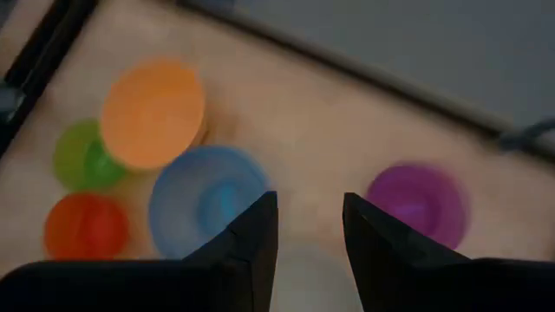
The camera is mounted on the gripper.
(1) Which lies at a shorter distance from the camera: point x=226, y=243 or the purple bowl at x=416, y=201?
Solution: Point x=226, y=243
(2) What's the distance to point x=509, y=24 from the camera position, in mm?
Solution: 407 mm
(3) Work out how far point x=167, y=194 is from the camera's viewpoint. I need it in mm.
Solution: 390 mm
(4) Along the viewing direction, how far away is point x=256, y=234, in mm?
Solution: 71 mm
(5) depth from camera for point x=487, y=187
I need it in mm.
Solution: 373 mm
